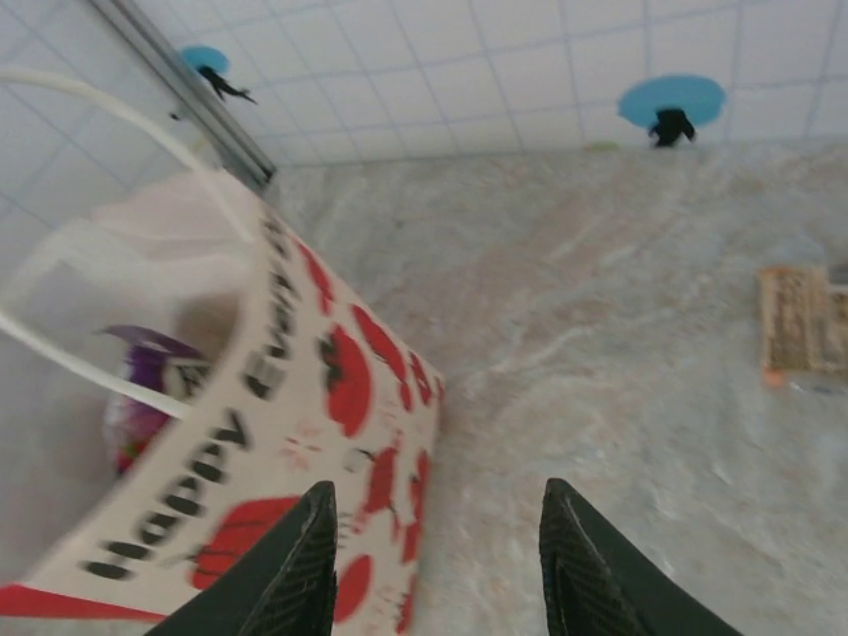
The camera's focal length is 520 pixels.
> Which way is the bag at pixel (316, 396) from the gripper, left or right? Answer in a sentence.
Relative to the end effector, the bag at pixel (316, 396) falls on the left.
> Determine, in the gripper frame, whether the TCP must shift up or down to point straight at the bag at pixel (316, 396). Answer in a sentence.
To aim directly at the bag at pixel (316, 396), the end effector must shift, in its own frame, down.
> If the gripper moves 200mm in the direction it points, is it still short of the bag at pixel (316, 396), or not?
No.
